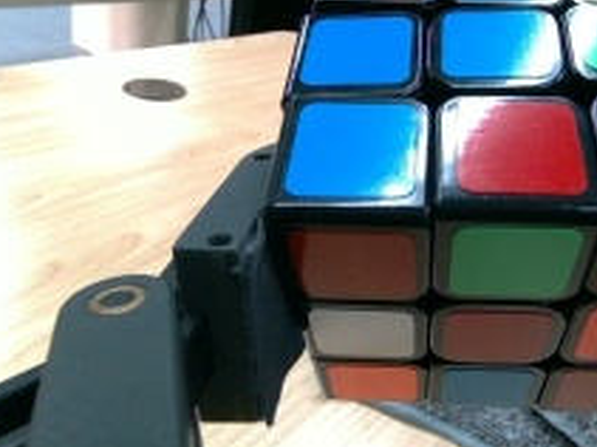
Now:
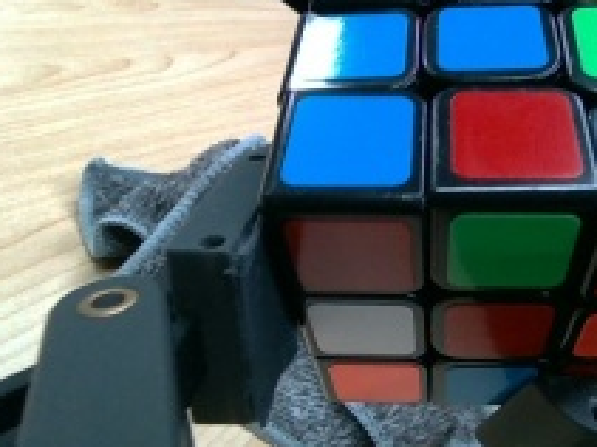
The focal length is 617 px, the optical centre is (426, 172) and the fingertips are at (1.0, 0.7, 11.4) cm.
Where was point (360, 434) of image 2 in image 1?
[570, 446]
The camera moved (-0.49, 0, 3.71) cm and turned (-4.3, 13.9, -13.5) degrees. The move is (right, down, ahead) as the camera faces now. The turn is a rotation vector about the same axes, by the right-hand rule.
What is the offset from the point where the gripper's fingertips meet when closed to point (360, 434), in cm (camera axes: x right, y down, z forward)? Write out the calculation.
Match in image 1: (570, 446)
Lens distortion: small
Corrected for the turn = (570, 446) rotated by (4.3, -13.9, 13.5) degrees = (358, 397)
Shift in y = 397 - 434 = -37 px
Pixels from centre = 397 - 172 = 225 px
Depth = (focal length * move down - pixels from centre * move ahead) / shift = (617 * 0 - 225 * 3.71) / (-37) = (0 - 834.75) / (-37) = -834.75 / (-37) = 22.6 cm
Right of the camera = (x - centre x) * depth / focal length = (360 - 426) * 22.6 / 617 = -2.4 cm
Down from the camera = (y - centre y) * depth / focal length = (434 - 172) * 22.6 / 617 = 9.6 cm
From the fingertips = (right, down, depth) - fingertips = (-2.4, 9.6, 22.6) - (1.0, 0.7, 11.4) = (-3.4, 8.9, 11.2) cm
Is that point where the fingertips would close? no
